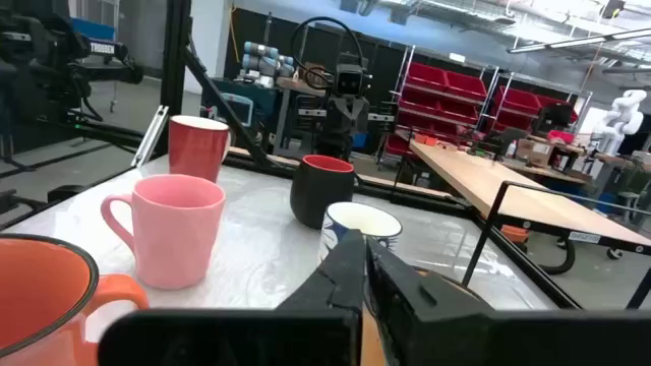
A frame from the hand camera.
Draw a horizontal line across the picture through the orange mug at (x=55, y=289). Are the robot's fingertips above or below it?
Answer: above
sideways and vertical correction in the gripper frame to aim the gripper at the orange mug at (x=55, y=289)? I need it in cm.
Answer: left by 18.5 centimeters, down by 8.1 centimeters
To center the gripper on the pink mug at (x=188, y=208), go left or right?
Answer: left
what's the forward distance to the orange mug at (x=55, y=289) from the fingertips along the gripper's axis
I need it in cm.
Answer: 7.7 centimeters
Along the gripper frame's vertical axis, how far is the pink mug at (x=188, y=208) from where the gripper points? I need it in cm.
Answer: down by 7.1 centimeters
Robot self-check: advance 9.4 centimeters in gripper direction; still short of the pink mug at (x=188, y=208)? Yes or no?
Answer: yes
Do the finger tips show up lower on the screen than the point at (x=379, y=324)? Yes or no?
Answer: no
